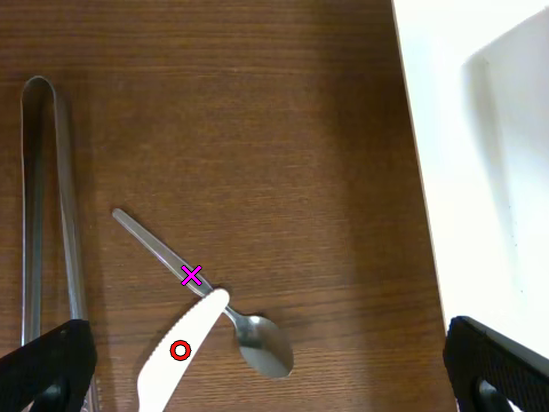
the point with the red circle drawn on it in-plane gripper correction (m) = 0.054 to the left / 0.100 down
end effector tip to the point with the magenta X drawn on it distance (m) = 0.139
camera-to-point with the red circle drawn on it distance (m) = 0.218
